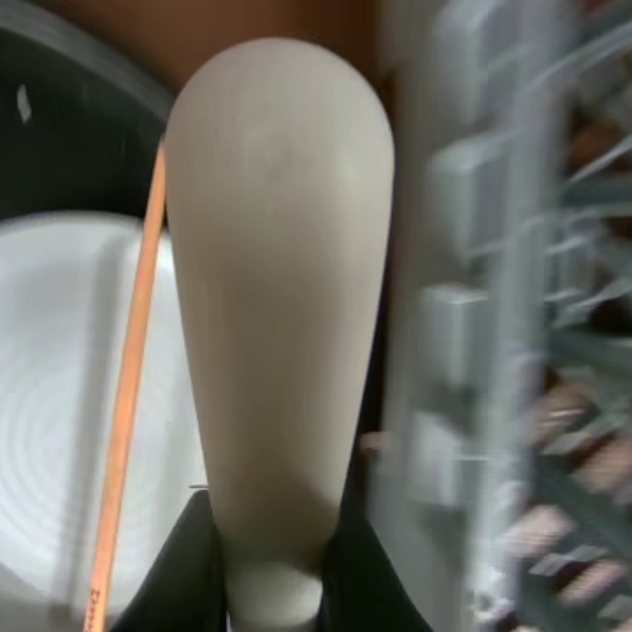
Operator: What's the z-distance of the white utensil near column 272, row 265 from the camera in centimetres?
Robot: 6.1
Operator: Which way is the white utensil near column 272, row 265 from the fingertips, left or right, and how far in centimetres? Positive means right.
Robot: 0.2
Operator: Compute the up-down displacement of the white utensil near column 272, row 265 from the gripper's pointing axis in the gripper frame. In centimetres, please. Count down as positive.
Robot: -5.0
